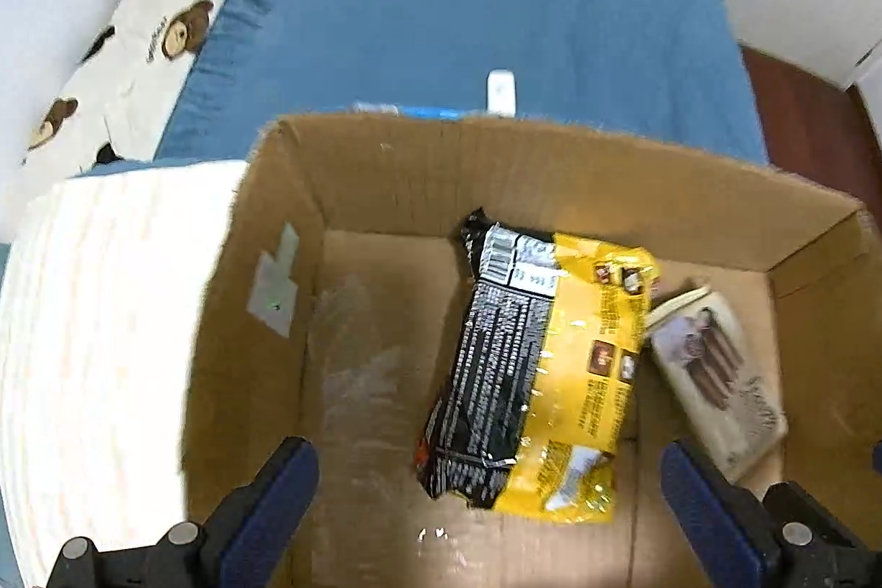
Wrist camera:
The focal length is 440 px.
Prompt: Width across the yellow pack, please. (Unit: cm) No need to be exact. Just the number.
Response: 9

